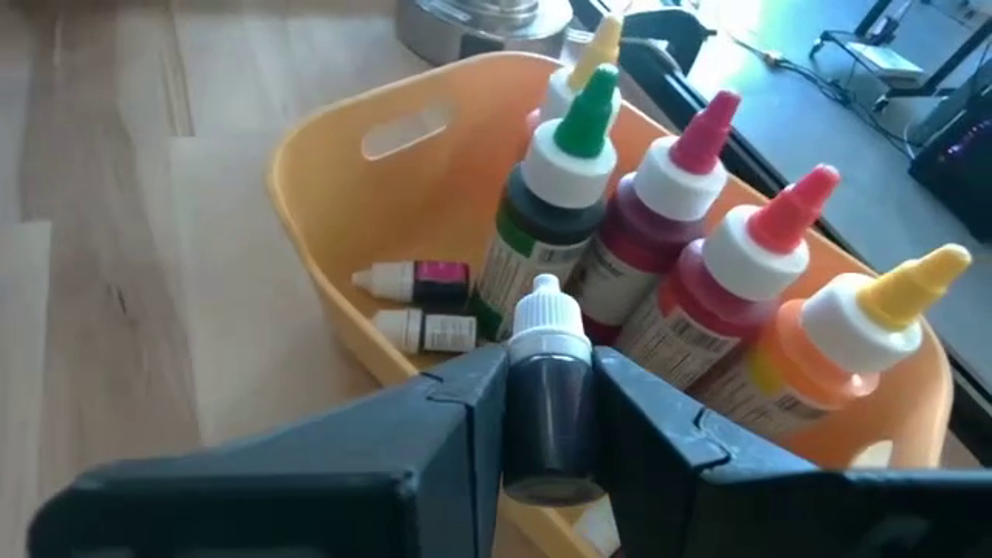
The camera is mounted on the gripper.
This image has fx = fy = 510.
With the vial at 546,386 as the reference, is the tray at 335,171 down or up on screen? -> Up
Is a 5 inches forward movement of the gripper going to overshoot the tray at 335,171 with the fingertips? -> Yep
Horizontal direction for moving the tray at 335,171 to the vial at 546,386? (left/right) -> Right
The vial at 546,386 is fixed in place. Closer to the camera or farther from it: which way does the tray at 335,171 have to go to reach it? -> Closer
